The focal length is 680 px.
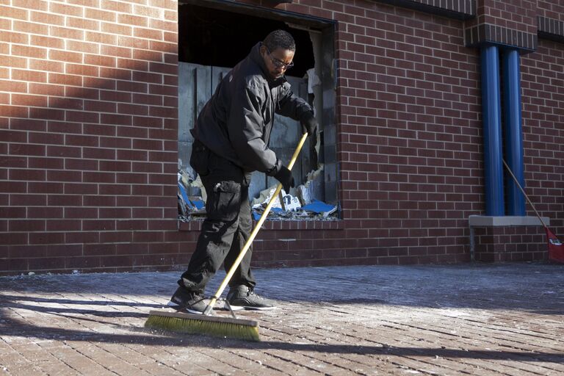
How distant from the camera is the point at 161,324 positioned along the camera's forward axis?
12.6 feet

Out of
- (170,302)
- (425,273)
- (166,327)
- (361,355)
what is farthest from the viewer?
(425,273)

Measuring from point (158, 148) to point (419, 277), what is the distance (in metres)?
3.08

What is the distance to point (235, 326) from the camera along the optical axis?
3562mm

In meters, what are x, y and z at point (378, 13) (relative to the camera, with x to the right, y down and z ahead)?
(1.28, -2.31, 8.98)

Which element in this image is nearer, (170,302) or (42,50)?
(170,302)

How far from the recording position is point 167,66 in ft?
24.4

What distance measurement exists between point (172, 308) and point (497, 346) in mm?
2121

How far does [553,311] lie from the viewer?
4.69 meters

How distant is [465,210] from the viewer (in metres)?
9.58

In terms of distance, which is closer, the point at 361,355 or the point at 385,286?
the point at 361,355

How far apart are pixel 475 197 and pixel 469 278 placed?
114 inches

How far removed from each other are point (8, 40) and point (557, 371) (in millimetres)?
5736

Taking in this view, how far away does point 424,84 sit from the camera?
9305 mm

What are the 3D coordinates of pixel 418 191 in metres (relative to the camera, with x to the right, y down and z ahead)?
(1.85, 0.04, 9.16)

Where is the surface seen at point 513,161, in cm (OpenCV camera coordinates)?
(334, -38, 980)

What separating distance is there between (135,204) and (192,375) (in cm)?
449

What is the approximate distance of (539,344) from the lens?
351 cm

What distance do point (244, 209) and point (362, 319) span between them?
106 cm

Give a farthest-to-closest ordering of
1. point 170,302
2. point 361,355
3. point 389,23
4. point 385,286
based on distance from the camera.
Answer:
point 389,23 → point 385,286 → point 170,302 → point 361,355

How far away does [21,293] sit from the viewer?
5.37 metres

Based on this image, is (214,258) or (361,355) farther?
(214,258)

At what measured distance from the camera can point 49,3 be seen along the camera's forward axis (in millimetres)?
6777
